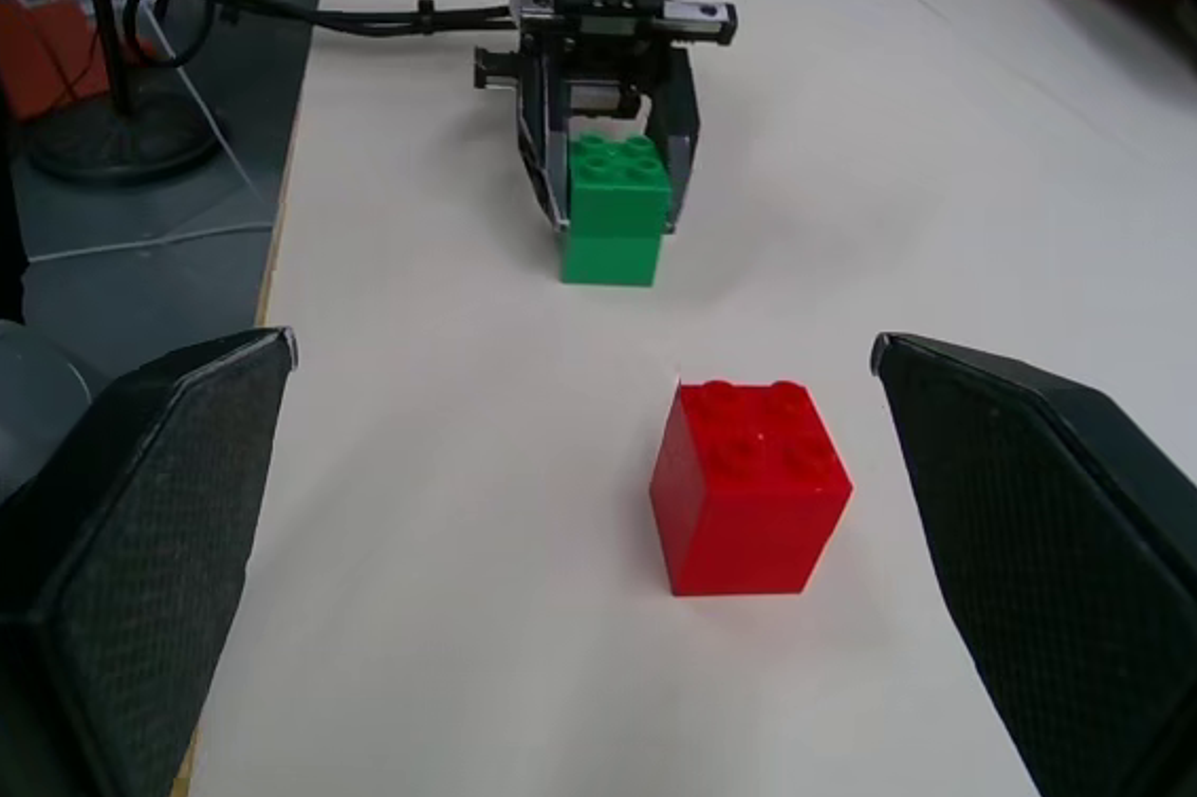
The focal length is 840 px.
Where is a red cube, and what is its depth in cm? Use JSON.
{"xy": [749, 489], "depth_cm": 16.6}
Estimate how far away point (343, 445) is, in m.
0.218
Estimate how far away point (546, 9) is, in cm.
28.9
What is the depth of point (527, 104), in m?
0.286
